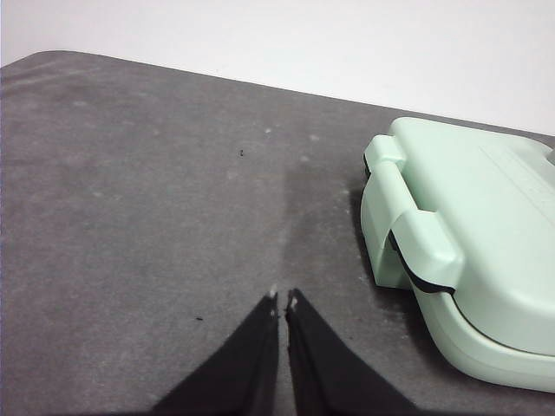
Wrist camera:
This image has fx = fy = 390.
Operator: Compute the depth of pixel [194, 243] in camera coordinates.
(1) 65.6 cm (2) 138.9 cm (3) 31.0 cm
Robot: 3
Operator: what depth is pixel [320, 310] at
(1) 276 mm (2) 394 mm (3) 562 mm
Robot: 1
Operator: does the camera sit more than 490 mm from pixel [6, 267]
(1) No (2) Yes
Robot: 1
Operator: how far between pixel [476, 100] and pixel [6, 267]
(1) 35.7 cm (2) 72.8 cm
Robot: 2
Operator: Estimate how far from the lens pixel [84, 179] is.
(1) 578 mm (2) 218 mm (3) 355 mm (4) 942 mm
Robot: 3
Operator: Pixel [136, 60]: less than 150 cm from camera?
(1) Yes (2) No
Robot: 1
